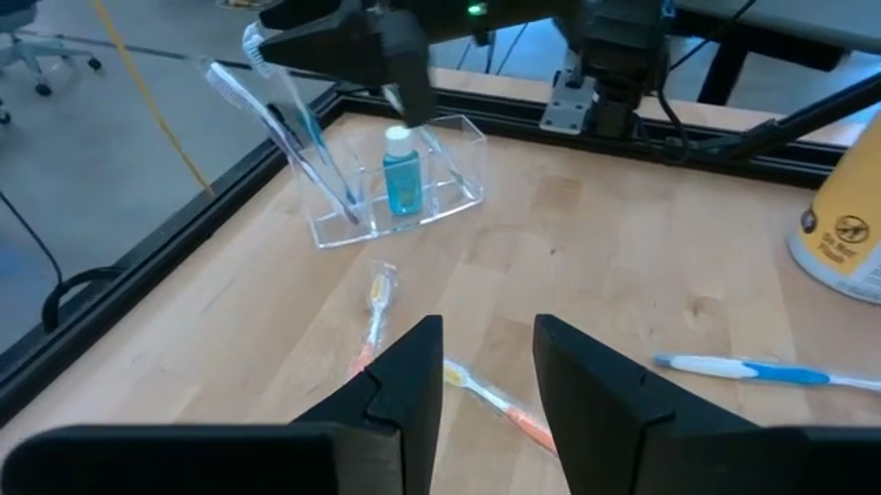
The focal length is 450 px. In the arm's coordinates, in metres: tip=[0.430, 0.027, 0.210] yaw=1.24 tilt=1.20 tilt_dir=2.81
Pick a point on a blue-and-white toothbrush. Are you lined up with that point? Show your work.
Blue-and-white toothbrush: pixel (733, 369)
Where the gripper would land if it went straight down: below the image
Offset right in the image ≈ 0.202 m
Offset up in the image ≈ 0.117 m
Image right, in the arm's axes = (cos(yaw), sin(yaw)) = (cos(1.24), sin(1.24)) = (0.325, 0.946)
Image up, in the arm's axes = (-sin(yaw), cos(yaw)) = (-0.946, 0.325)
Move = offset right * image right + offset up * image up = 0.202 * (0.325, 0.946) + 0.117 * (-0.946, 0.325) = (-0.045, 0.229) m
Goal = tip + move = (0.430, 0.027) + (-0.045, 0.229) = (0.385, 0.256) m
Distance to move = sqrt((-0.045)^2 + 0.229^2) = 0.233 m
Lined up (within 0.02 m)? 0.233 >= 0.02, so no
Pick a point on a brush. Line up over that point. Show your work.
Brush: pixel (457, 377)
Where the gripper would land if it went straight down: below the image
Offset right in the image ≈ 0.000 m
Offset up in the image ≈ 0.116 m
Image right, in the arm's axes = (cos(yaw), sin(yaw)) = (cos(1.24), sin(1.24)) = (0.325, 0.946)
Image up, in the arm's axes = (-sin(yaw), cos(yaw)) = (-0.946, 0.325)
Move = offset right * image right + offset up * image up = 0.000 * (0.325, 0.946) + 0.116 * (-0.946, 0.325) = (-0.110, 0.038) m
Goal = tip + move = (0.430, 0.027) + (-0.110, 0.038) = (0.320, 0.065) m
Distance to move = sqrt((-0.110)^2 + 0.038^2) = 0.116 m
Lined up already (within 0.02 m)? 0.116 >= 0.02, so no
